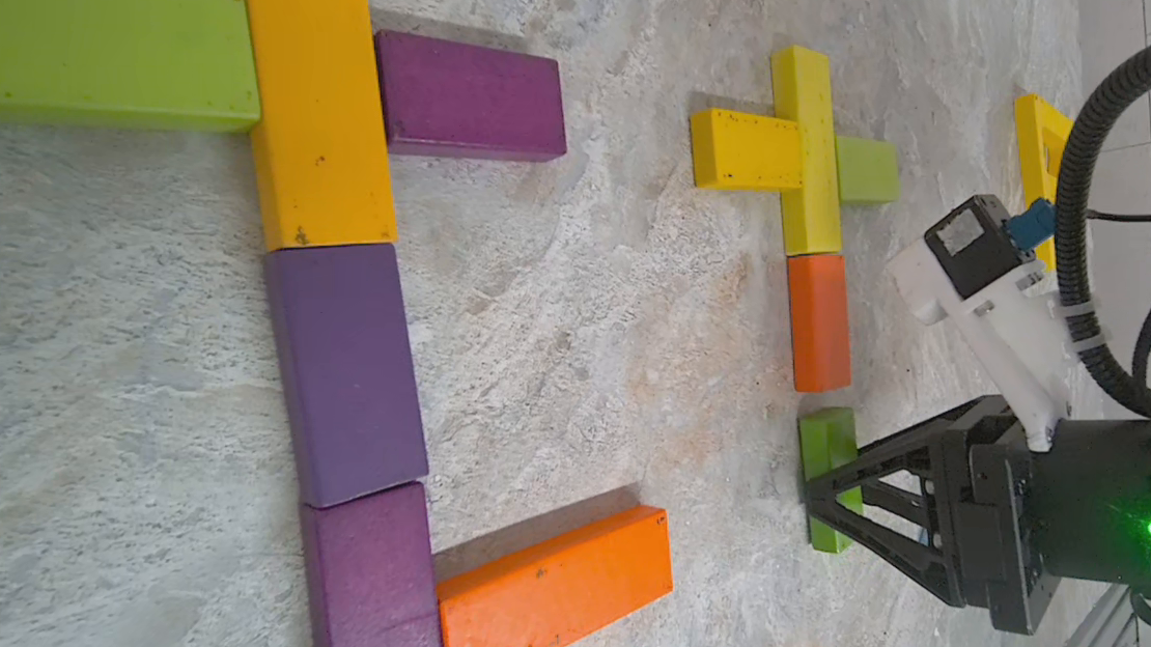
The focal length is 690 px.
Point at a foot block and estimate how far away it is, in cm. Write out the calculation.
Pixel: (549, 593)
Opposite edges: (533, 546), (572, 642)
Size in the image = √((572 - 533)² + (642 - 546)²) = 104 px
Real size ≈ 3.2 cm
Depth = focal length × real size / size in the image = 690 × 3.2 / 104 = 21.2 cm
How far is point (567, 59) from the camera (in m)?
0.241
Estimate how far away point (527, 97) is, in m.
0.213
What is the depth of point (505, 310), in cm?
22.1
